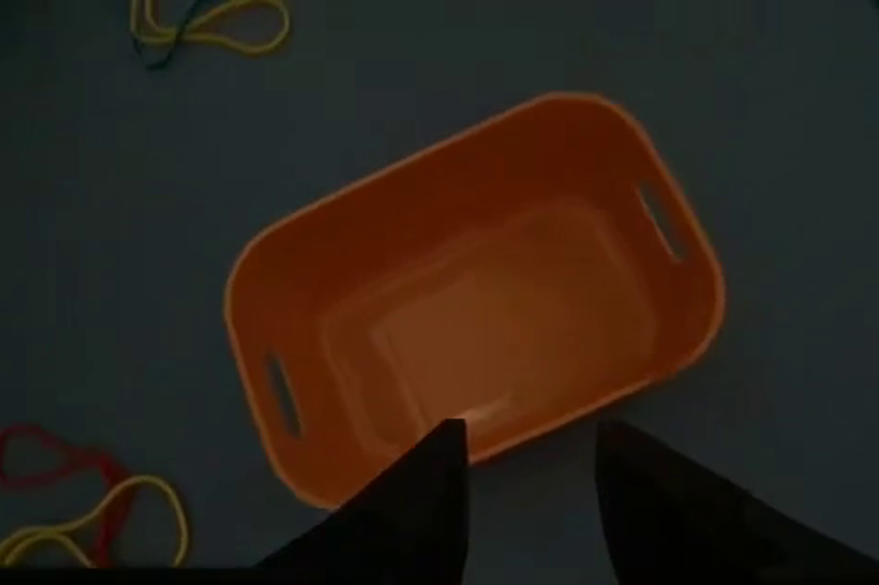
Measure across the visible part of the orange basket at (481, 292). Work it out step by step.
Actual size ≈ 15.8 cm
Edges: (248, 397), (686, 199)
Size in pixels = √((686 − 248)² + (397 − 199)²) = 481 px
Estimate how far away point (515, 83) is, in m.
0.281
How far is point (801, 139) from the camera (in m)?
0.254
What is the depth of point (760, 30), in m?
0.267
